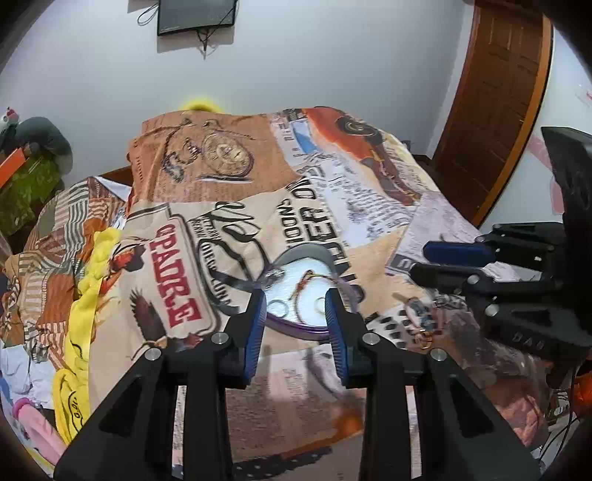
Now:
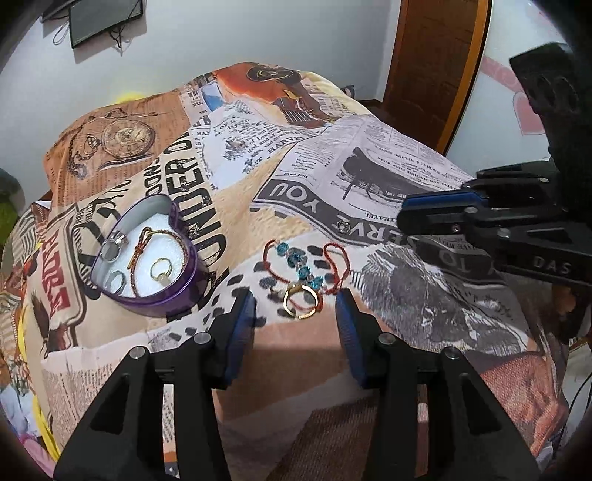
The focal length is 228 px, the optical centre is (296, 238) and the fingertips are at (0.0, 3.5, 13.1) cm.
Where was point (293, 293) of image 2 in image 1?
[419, 332]
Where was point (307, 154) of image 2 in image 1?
[416, 237]
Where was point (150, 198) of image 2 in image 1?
[307, 244]
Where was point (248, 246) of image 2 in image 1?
[390, 300]
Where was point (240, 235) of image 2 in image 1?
[380, 290]
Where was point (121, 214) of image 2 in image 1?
[269, 248]
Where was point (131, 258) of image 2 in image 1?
[292, 291]
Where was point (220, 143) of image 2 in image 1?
[340, 201]
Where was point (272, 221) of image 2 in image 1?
[405, 286]
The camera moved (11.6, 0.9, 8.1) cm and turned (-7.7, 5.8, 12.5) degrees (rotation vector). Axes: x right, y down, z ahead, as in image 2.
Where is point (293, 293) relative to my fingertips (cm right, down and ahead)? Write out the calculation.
Same point in image 1: (419, 332)
Lens distortion: too large to triangulate
Depth by eye ≈ 12.5 cm
Right of the camera = (x - centre x) · depth / focal length = (293 - 296) · 12.5 / 228 = -0.2 cm
Down from the camera = (y - centre y) · depth / focal length = (293 - 238) · 12.5 / 228 = 3.0 cm
Offset = (right, down, depth) - fingertips = (-0.2, 3.0, 12.5) - (0.0, 3.5, 13.1) = (-0.2, -0.5, -0.6) cm
Between the fingers? yes
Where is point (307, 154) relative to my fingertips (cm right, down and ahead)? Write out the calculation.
Same point in image 1: (416, 237)
Lens distortion: too large to triangulate
Depth by eye ≈ 20.9 cm
Right of the camera ≈ 1.1 cm
Down from the camera ≈ -8.1 cm
Offset = (right, down, depth) - fingertips = (1.1, -8.1, 20.9) - (0.0, 3.5, 13.1) = (1.1, -11.6, 7.8) cm
Between the fingers? no
